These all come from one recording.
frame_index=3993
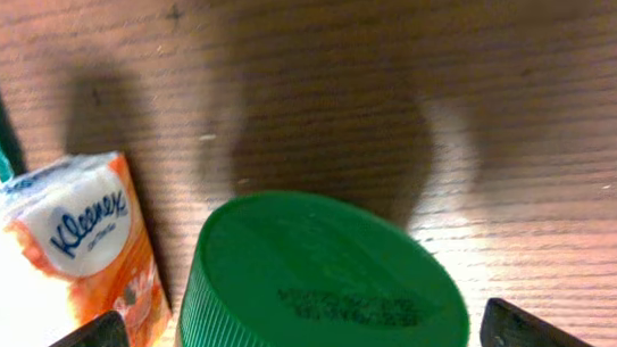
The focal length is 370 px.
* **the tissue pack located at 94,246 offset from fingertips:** Left: 0.056 m; up: 0.017 m; forward: 0.016 m.
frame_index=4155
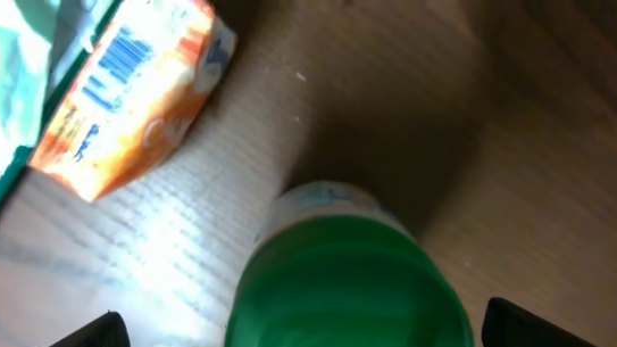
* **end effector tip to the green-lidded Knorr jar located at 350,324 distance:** 0.015 m.
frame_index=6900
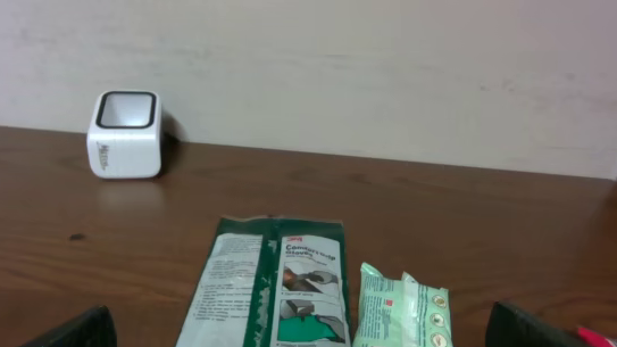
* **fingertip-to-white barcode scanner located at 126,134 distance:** 0.437 m.
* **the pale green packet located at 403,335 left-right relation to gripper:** Right.
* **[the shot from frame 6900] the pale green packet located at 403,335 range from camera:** 0.284 m.
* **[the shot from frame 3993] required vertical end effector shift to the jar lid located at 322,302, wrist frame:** Up: 0.021 m.
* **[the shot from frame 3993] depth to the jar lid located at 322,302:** 0.076 m.
